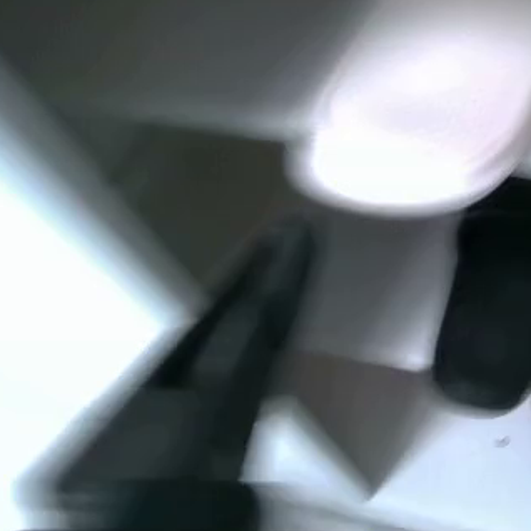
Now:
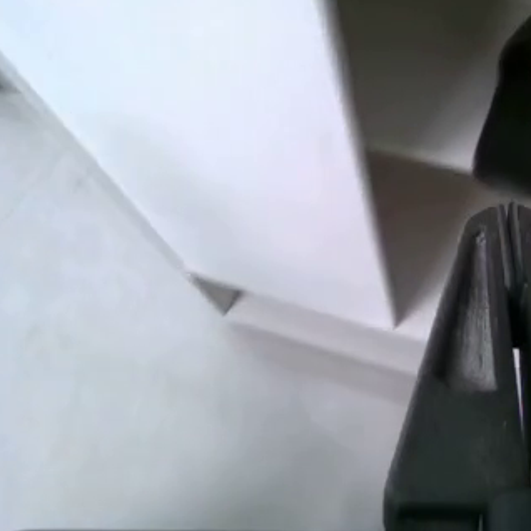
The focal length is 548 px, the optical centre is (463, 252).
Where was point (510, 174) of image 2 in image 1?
[461, 394]
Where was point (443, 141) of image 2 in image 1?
[383, 343]
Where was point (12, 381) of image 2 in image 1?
out of view
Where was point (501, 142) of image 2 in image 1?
[450, 350]
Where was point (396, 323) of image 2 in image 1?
[359, 501]
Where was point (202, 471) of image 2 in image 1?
out of view
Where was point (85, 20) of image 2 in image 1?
out of view
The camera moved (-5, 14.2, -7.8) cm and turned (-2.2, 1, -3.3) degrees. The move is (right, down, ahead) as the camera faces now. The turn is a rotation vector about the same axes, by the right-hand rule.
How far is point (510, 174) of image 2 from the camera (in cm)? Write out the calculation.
Same point in image 1: (461, 394)
Lens distortion: small
With the camera's turn undone = (461, 394) rotated by (2.2, -1, 3.3) degrees = (444, 371)
Parallax in y = 371 - 174 = 197 px
Pixels from centre = 371 - 252 = 119 px
Depth = (focal length × move down - pixels from centre × move ahead) / parallax = (548 × 14.2 - 119 × (-7.8)) / 197 = (7781.6 - (-928.2)) / 197 = 8709.8 / 197 = 44.2 cm
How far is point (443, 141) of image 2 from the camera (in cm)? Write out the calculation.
Same point in image 1: (383, 343)
Lens distortion: small
With the camera's turn undone = (383, 343) rotated by (2.2, -1, 3.3) degrees = (369, 317)
Parallax in y = 317 - 141 = 176 px
Pixels from centre = 317 - 252 = 65 px
Depth = (focal length × move down - pixels from centre × move ahead) / parallax = (548 × 14.2 - 65 × (-7.8)) / 176 = (7781.6 - (-507)) / 176 = 8288.6 / 176 = 47.1 cm
